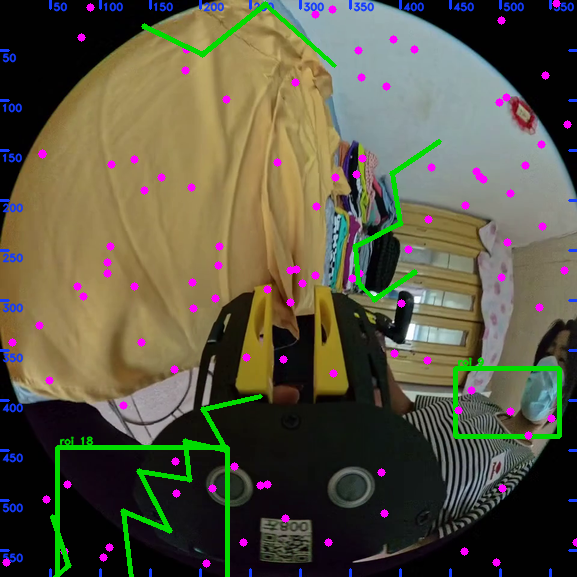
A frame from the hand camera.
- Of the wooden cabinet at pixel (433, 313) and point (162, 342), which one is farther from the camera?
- The wooden cabinet at pixel (433, 313), by depth.
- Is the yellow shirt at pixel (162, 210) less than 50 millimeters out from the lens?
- No
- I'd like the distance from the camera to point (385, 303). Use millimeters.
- Roughly 1596 millimeters.
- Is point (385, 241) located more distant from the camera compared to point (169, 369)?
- Yes
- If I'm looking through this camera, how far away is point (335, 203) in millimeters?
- I'd say 690 millimeters.
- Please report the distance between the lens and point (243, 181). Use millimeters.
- 181 millimeters.
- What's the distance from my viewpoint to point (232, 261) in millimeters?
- Maybe 194 millimeters.
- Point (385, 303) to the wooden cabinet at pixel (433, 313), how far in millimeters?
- ~617 millimeters
